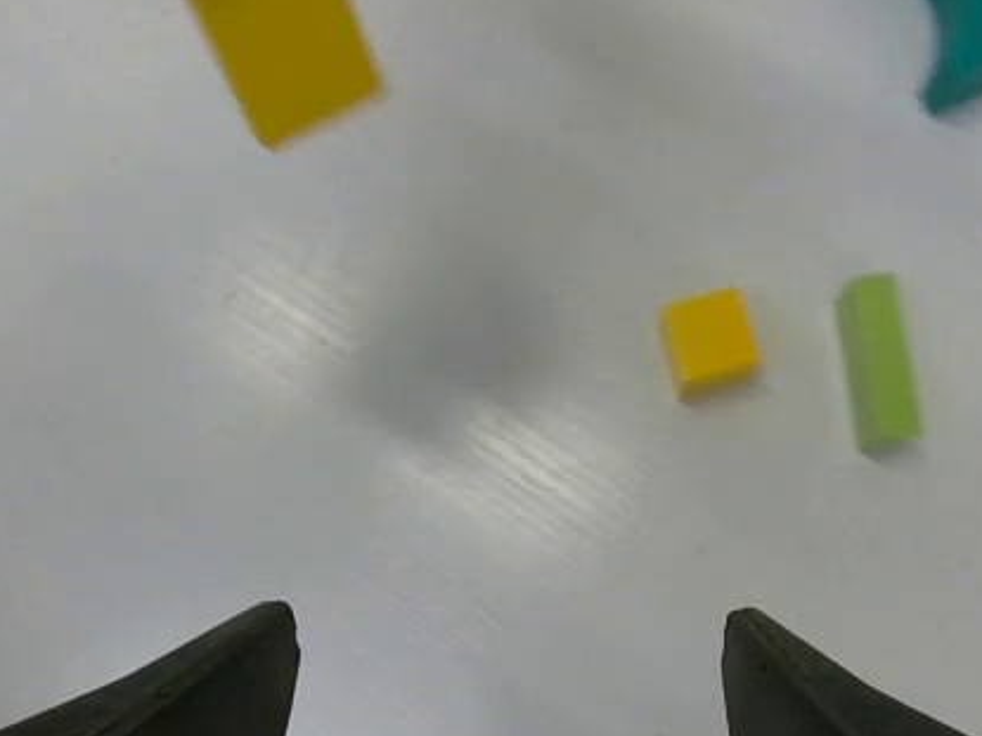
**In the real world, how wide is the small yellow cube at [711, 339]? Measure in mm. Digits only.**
26

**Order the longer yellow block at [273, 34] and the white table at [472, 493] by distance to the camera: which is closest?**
longer yellow block

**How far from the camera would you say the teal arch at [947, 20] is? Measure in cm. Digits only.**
29.4

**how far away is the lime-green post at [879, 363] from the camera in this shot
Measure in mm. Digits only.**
277

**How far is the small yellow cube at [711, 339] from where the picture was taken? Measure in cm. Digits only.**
28.3

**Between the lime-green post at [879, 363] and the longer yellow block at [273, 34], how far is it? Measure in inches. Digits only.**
7.6

